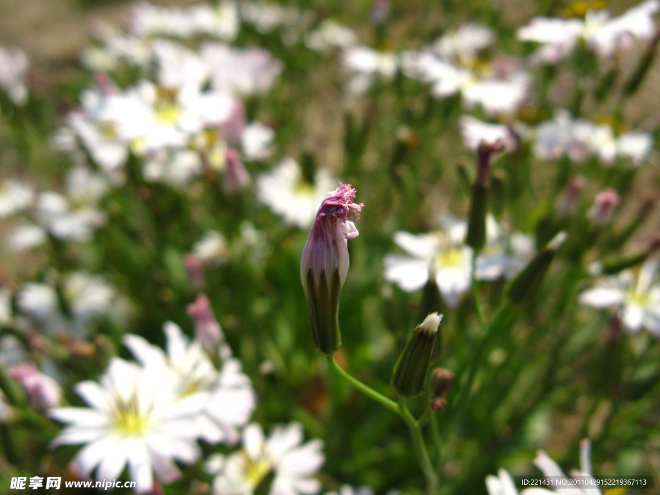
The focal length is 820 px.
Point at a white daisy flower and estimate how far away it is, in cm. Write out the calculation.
Location: (201, 383)
Endpoints: (129, 334), (245, 423)
Size in pixels = sqrt((245 - 129)^2 + (423 - 334)^2) = 146 px
Physical size: about 1.9 cm
Depth = focal length * physical size / size in pixels = 820 * 1.9 / 146 = 10.7 cm
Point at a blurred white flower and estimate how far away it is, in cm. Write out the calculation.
Location: (455, 258)
Endpoints: (385, 267), (532, 249)
Size in pixels = sqrt((532 - 385)^2 + (267 - 249)^2) = 148 px
Physical size: about 2.1 cm
Depth = focal length * physical size / size in pixels = 820 * 2.1 / 148 = 11.6 cm
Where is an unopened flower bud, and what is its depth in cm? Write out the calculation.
Location: (328, 265)
Endpoints: (319, 349), (339, 183)
Size in pixels = sqrt((339 - 319)^2 + (349 - 183)^2) = 167 px
Physical size: about 1.6 cm
Depth = focal length * physical size / size in pixels = 820 * 1.6 / 167 = 7.9 cm
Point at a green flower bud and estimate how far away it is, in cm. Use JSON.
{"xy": [416, 358], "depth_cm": 8.1}
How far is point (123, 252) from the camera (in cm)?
15.9
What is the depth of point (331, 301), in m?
0.079
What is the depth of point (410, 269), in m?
0.115
